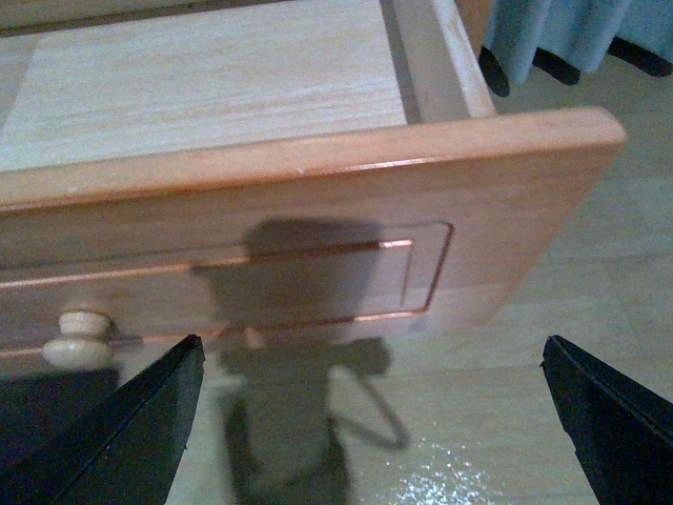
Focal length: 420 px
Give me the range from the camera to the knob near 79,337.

6.4 inches

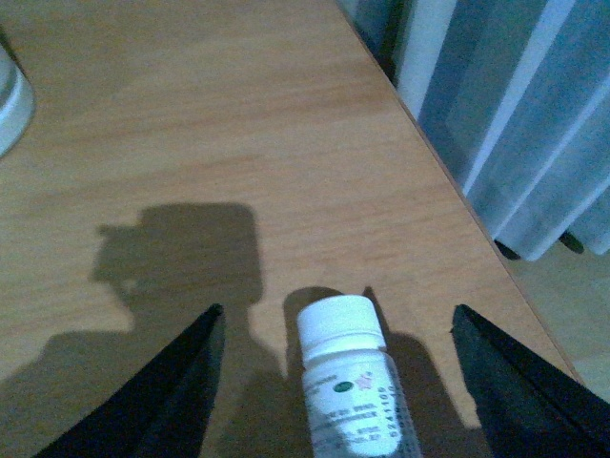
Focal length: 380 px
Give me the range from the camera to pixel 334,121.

9.6 inches

